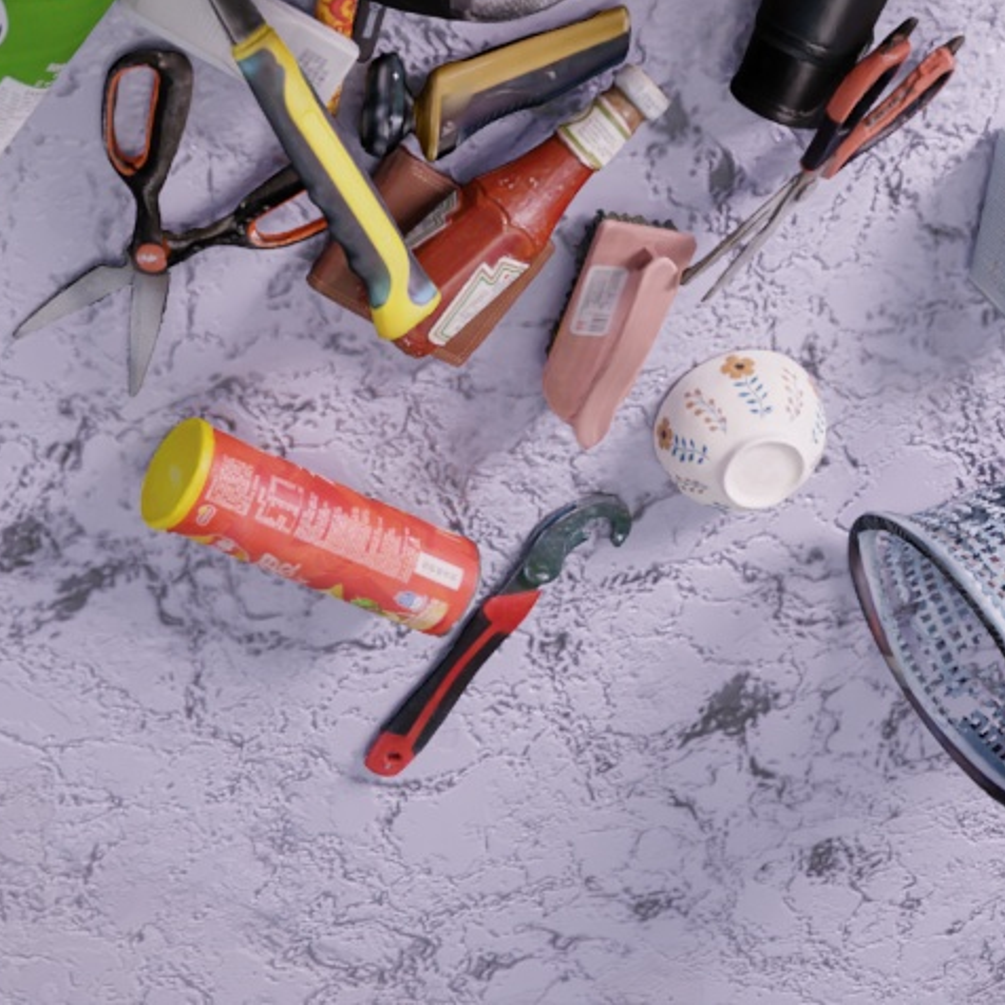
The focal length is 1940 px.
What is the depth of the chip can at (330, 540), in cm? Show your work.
Opposite edges: (149, 463), (476, 590)
Real span parallel to the image plane ≈ 21.9 cm
Apparent span = √((476 - 149)² + (590 - 463)²) = 351 px
Distance = focal length × real span / apparent span = 1940 × 21.9 / 351 = 121.0 cm
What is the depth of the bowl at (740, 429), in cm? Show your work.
Opposite edges: (653, 429), (827, 429)
Real span parallel to the image plane ≈ 11.2 cm
Apparent span = 827 - 653 = 174 px
Distance = focal length × real span / apparent span = 1940 × 11.2 / 174 = 124.9 cm
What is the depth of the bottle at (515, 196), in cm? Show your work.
Opposite edges: (633, 66), (405, 353)
Real span parallel to the image plane ≈ 20.7 cm
Apparent span = √((633 - 405)² + (353 - 66)²) = 367 px
Distance = focal length × real span / apparent span = 1940 × 20.7 / 367 = 109.4 cm
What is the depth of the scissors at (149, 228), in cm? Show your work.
Opposite edges: (162, 42), (129, 393)
Real span parallel to the image plane ≈ 19.9 cm
Apparent span = √((162 - 129)² + (393 - 42)²) = 353 px
Distance = focal length × real span / apparent span = 1940 × 19.9 / 353 = 109.4 cm
